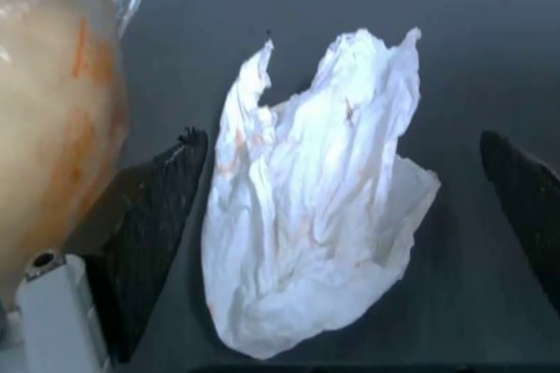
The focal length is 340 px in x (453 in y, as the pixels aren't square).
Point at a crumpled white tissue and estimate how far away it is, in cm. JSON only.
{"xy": [314, 197], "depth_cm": 9.9}
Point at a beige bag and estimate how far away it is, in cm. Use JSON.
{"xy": [49, 122], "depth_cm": 8.9}
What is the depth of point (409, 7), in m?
0.194
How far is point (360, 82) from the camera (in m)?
0.118
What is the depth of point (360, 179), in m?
0.100
